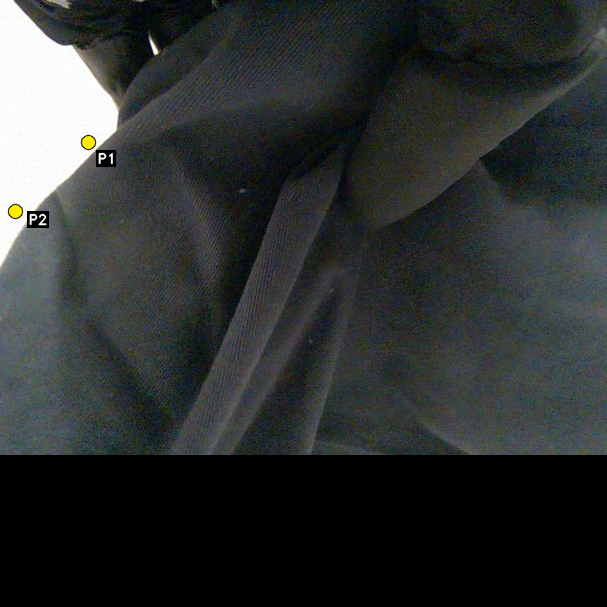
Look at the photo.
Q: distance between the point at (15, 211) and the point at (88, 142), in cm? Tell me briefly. They're about 13.0 cm apart.
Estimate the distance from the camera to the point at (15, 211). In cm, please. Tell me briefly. Its depth is about 48.3 cm.
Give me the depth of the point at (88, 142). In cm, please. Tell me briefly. Approximately 52.9 cm.
